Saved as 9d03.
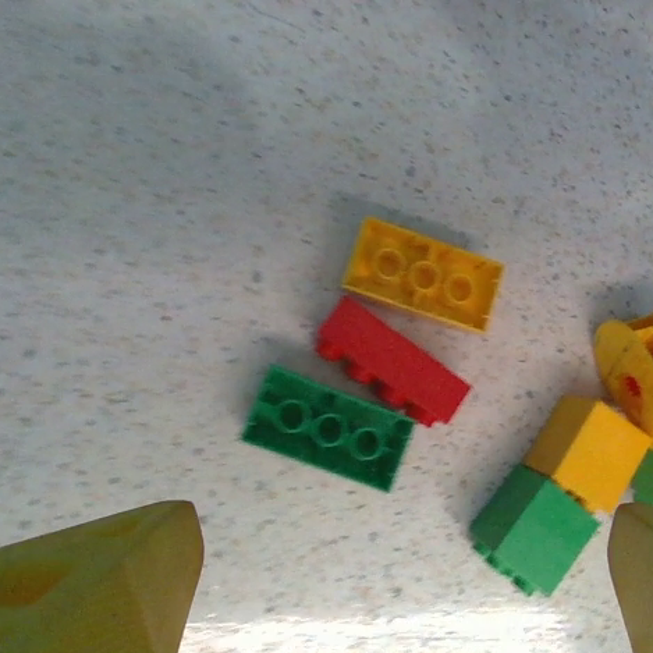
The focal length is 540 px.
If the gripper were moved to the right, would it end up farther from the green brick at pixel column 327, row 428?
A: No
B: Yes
B: Yes
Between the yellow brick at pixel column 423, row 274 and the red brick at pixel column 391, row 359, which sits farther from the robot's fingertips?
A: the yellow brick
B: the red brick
A: the yellow brick
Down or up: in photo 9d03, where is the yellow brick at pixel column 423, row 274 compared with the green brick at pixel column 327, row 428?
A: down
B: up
B: up
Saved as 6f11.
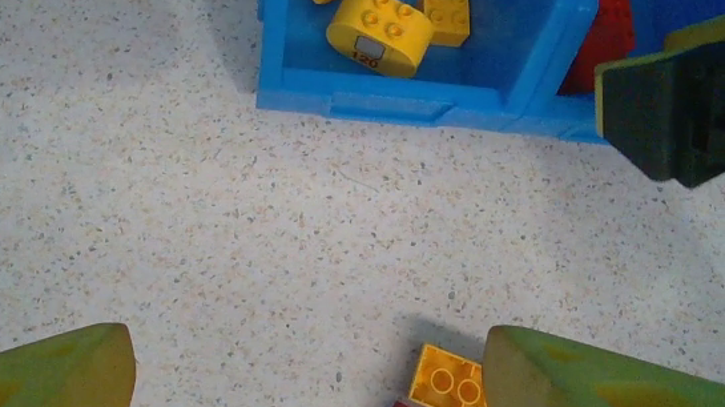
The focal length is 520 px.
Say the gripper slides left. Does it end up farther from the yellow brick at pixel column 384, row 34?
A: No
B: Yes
B: Yes
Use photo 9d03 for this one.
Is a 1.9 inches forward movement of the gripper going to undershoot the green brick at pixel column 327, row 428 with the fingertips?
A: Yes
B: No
A: Yes
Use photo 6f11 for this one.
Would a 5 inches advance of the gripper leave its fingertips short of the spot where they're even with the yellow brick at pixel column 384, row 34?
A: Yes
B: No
A: Yes
